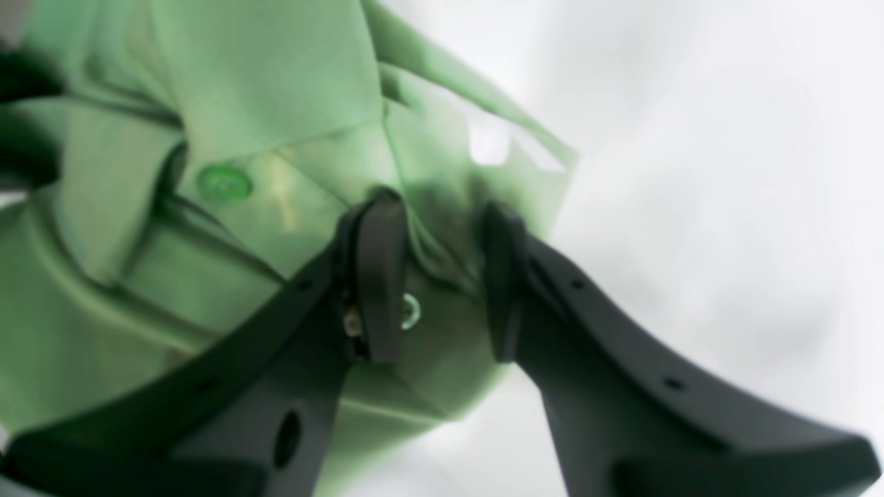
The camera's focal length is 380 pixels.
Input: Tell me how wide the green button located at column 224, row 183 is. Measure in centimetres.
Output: Approximately 1.2 centimetres.
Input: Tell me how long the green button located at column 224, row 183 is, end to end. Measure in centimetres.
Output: Approximately 1.7 centimetres.
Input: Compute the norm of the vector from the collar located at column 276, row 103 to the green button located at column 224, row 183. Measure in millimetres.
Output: Close to 30 millimetres.
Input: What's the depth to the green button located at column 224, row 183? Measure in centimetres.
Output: Maybe 11.7 centimetres.
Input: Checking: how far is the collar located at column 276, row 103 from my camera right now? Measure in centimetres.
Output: About 11.4 centimetres from the camera.
